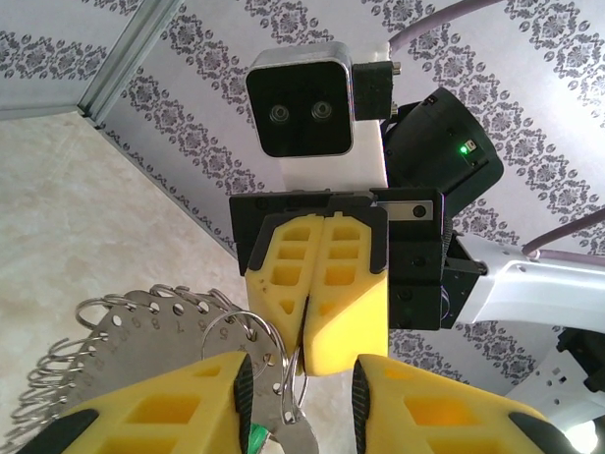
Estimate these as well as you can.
The camera sees the spot at x=577, y=9 at a depth of 0.56 metres.
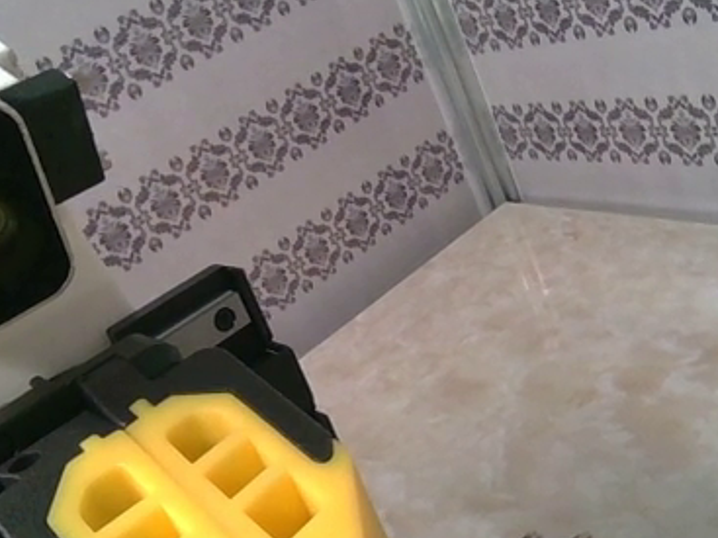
The camera sees the spot at x=321, y=134 at a depth of 0.85 metres.
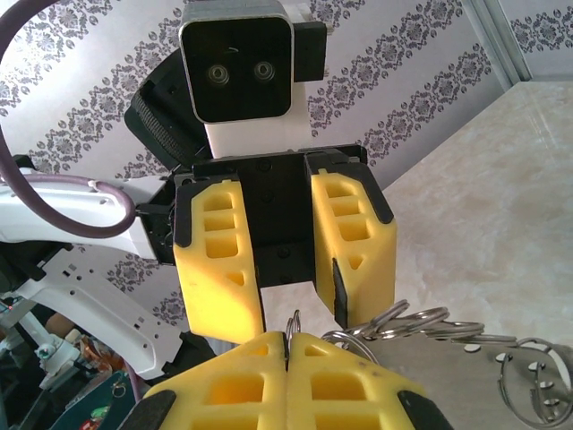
The camera sees the spot at x=534, y=249 at a depth of 0.40 metres.
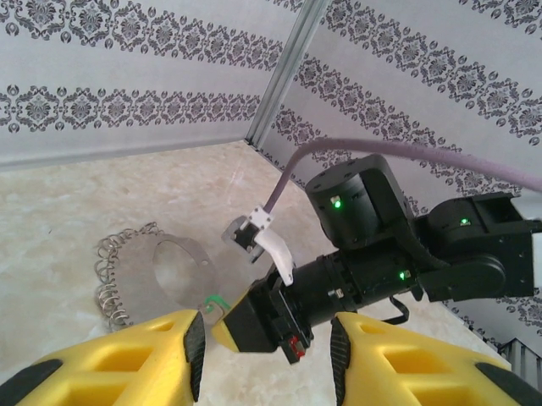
The camera sees the spot at x=231, y=245 at a depth of 0.32 metres.
